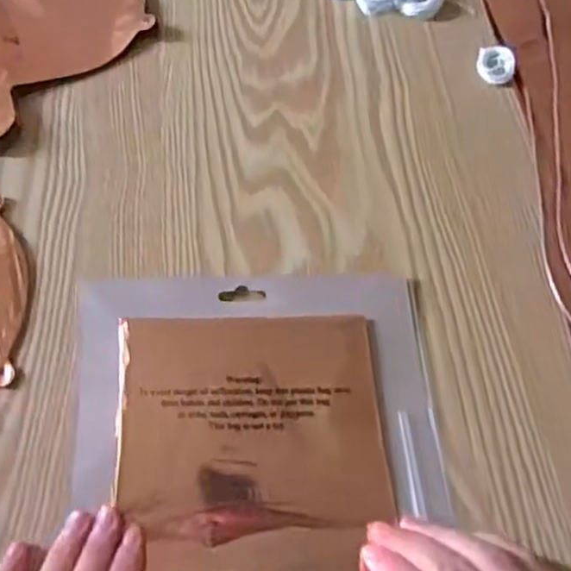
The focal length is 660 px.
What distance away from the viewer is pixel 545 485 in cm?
38.7

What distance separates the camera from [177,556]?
34.7cm

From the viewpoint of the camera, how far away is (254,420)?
1.216ft

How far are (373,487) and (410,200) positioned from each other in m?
0.175

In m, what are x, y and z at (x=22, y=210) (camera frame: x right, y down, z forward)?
(-0.171, -0.048, 0.404)

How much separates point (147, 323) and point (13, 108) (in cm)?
18.5

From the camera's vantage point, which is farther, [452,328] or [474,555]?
[452,328]

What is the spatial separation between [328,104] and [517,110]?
12.5cm

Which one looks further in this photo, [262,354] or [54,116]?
[54,116]

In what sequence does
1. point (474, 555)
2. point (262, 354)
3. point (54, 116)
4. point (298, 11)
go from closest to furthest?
point (474, 555) → point (262, 354) → point (54, 116) → point (298, 11)

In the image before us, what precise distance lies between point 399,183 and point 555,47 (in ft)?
0.529

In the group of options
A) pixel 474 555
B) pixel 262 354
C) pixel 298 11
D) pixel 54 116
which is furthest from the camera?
pixel 298 11

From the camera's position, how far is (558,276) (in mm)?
428

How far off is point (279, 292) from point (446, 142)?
159mm

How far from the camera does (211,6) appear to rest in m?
0.481

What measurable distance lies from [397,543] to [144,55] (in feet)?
1.134

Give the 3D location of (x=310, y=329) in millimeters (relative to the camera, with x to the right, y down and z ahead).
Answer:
(12, 23, 390)

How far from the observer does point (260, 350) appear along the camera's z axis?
1.256 ft

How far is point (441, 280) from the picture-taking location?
0.422 m

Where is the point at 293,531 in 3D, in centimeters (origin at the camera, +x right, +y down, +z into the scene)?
(0.1, 12.3, 36.2)

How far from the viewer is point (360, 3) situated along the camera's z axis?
0.489 m

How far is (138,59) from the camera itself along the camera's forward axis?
0.457 metres

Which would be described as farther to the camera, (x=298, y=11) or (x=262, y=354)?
(x=298, y=11)
